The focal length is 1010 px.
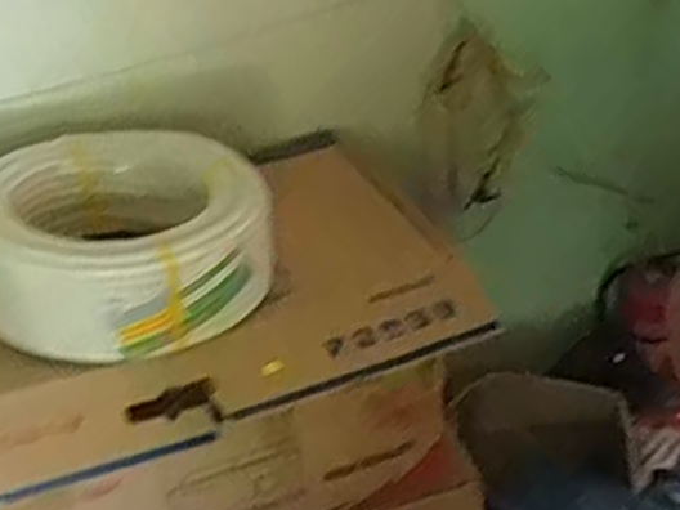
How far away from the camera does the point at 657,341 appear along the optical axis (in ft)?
6.663

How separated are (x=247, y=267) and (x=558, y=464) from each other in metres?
0.778

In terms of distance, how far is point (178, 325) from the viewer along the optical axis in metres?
1.288

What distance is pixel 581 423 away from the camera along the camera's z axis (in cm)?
183.6

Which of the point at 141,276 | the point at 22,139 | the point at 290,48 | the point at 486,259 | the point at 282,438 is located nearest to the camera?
the point at 141,276

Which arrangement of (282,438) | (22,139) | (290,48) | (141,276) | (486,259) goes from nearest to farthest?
(141,276), (282,438), (22,139), (290,48), (486,259)

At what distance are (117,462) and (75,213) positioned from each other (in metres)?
0.405

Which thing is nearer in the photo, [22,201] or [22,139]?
[22,201]

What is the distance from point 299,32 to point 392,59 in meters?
0.186

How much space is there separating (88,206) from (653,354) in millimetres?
1183

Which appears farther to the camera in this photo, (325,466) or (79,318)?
(325,466)

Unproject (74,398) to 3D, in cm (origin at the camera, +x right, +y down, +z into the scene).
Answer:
(-33.9, 18.3, 128.5)

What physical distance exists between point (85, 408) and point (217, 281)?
23.4 cm

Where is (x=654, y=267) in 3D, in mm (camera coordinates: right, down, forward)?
(647, 25, 2073)

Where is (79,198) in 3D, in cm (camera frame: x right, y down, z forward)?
(-39.5, -8.5, 153.0)

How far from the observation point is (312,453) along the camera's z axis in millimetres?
1465

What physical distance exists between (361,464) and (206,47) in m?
0.926

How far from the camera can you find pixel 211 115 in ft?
6.761

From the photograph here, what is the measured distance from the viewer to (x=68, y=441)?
1.302 metres

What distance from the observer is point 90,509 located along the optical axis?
1.380 m

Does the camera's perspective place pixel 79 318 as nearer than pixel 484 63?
Yes

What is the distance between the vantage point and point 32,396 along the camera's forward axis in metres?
1.274

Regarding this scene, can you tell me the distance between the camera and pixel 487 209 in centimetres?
192.5
